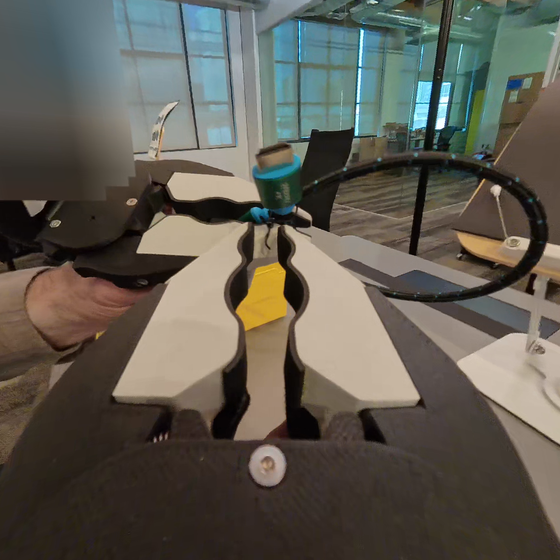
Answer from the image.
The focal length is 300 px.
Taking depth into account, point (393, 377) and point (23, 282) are 0.27 metres apart.
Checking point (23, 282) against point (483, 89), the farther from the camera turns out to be point (483, 89).
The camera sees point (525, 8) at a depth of 3.87 metres.
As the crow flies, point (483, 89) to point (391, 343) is 6.64 metres.
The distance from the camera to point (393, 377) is 0.07 metres.
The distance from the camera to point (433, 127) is 1.66 metres.
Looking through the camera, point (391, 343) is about 0.08 metres away.
